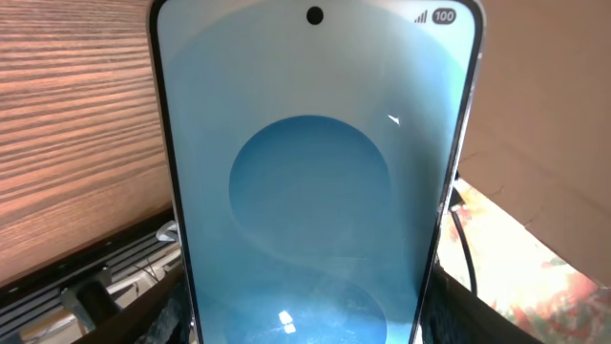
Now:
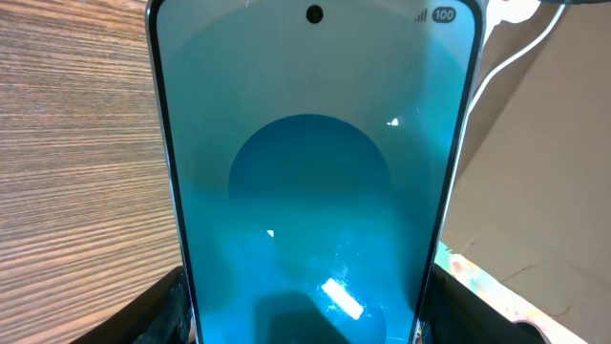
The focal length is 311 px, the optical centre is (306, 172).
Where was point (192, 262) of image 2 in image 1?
moved
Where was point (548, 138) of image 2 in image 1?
[523, 17]
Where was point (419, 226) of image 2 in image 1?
moved
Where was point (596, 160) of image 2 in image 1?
[563, 43]
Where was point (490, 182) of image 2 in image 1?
hidden
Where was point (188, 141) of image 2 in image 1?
moved
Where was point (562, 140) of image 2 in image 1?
[537, 21]
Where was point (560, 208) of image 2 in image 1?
[517, 95]
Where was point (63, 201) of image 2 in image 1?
out of view
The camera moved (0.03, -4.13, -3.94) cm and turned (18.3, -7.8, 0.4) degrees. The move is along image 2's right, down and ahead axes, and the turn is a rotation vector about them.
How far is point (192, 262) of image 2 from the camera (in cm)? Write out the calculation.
Match in image 1: it moved, so can't triangulate
Estimated depth ≈ 8.9 cm
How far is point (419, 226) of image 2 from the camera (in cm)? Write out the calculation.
Match in image 1: it moved, so can't triangulate
Estimated depth ≈ 8.5 cm
